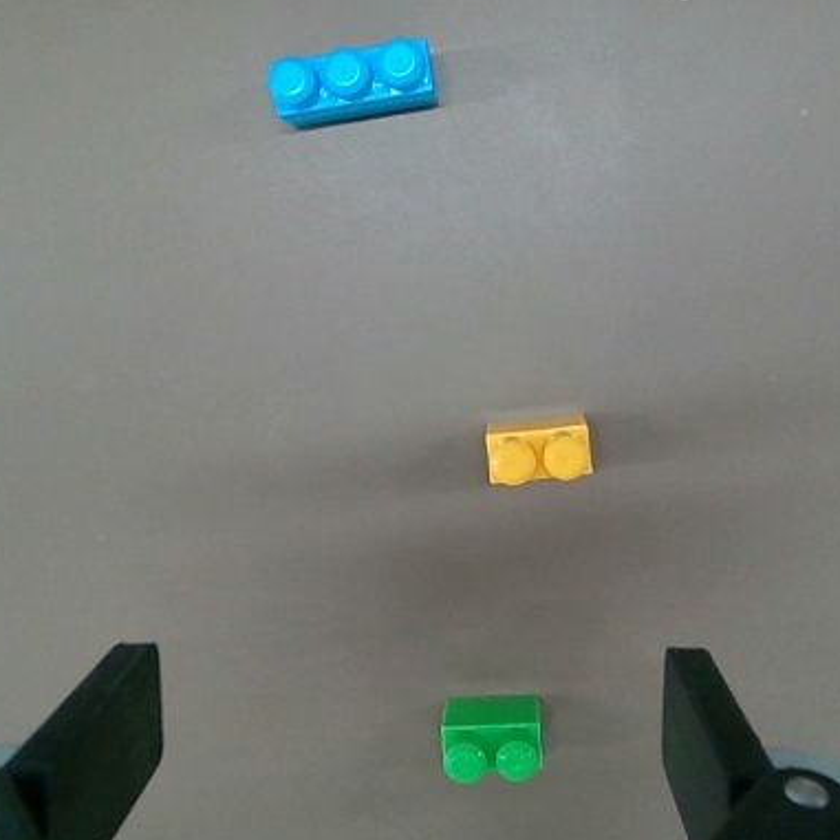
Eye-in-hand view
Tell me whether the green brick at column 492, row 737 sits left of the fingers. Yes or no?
No
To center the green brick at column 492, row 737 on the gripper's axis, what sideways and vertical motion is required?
2.4 centimeters right and 21.6 centimeters down
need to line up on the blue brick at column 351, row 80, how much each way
5.8 centimeters left and 18.5 centimeters up
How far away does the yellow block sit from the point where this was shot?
51.6 centimeters
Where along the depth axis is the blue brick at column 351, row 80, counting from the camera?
49.1 centimeters
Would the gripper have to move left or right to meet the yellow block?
Right
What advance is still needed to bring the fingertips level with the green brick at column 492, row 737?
35.3 centimeters
